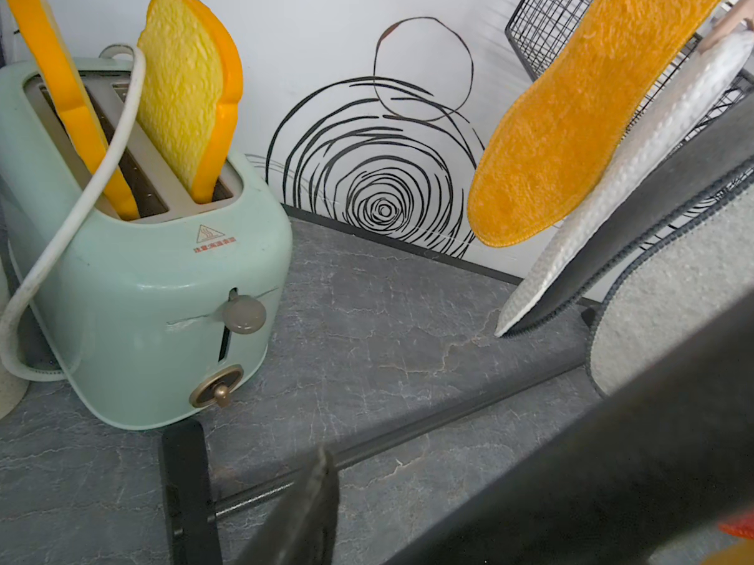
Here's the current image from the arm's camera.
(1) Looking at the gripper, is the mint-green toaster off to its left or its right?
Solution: left
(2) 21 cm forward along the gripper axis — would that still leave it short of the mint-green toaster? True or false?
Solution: false
